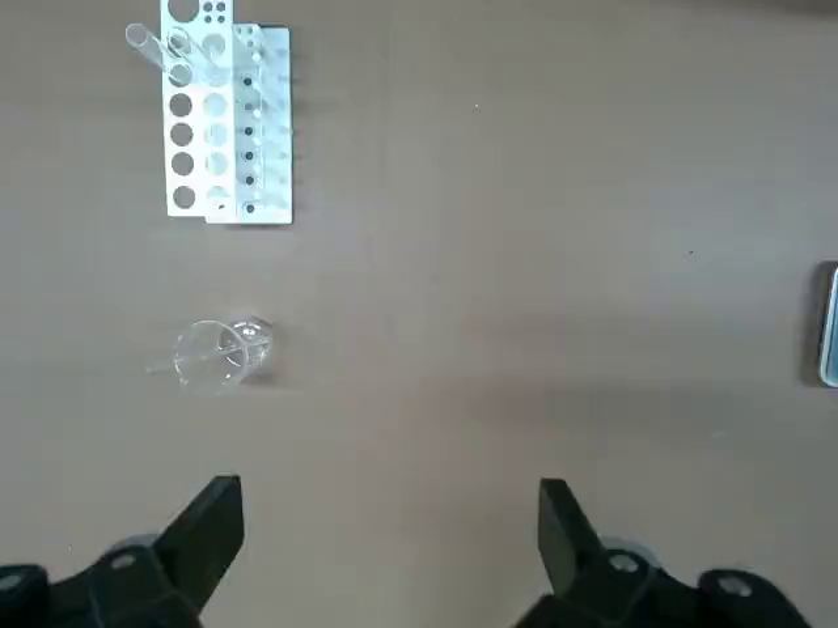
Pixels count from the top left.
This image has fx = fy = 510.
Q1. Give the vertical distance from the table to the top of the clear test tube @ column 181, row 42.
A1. It reaches 11.3 centimetres.

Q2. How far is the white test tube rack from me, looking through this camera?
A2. Estimated at 49.2 centimetres.

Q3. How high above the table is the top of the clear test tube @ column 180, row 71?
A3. Its top is 16.1 centimetres up.

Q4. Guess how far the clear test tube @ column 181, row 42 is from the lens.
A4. About 47.7 centimetres from the camera.

